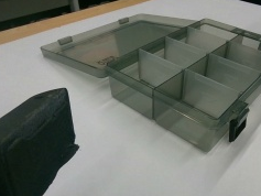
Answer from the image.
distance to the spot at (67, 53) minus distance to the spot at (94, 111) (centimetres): 10.5
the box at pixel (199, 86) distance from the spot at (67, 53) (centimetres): 21.0
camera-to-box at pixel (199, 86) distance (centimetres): 23.3
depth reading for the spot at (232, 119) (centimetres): 19.3
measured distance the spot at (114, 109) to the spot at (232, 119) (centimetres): 12.2
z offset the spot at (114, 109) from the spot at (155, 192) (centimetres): 8.2
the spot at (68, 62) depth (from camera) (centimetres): 32.4
